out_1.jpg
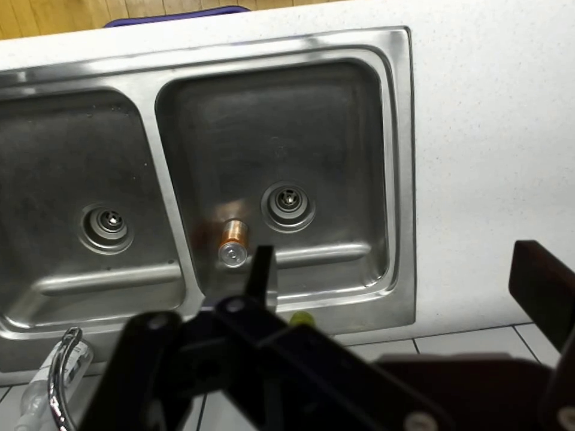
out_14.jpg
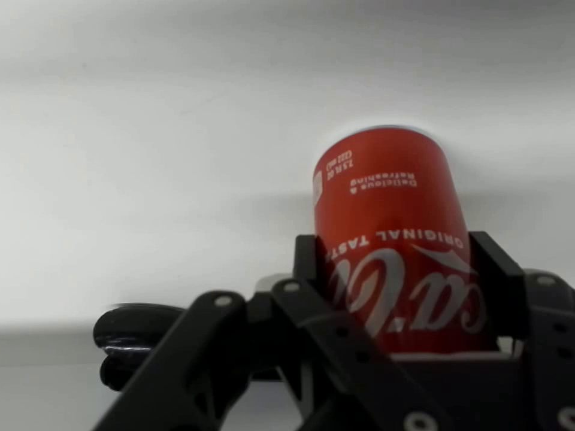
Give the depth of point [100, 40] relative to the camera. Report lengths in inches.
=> 5.6 inches
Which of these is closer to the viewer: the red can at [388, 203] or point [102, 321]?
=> the red can at [388, 203]
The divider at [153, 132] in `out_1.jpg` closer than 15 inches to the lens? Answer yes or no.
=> no
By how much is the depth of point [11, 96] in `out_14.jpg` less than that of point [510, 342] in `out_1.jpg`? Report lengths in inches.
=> 25.7 inches
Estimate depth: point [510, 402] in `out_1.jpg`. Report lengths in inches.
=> 3.3 inches
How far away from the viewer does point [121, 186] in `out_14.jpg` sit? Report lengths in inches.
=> 7.8 inches
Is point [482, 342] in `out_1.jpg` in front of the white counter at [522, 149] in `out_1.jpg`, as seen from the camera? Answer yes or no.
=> no
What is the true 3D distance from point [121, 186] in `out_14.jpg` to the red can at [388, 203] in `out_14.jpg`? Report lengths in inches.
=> 4.7 inches
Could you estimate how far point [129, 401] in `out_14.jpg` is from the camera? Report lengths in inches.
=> 3.4 inches
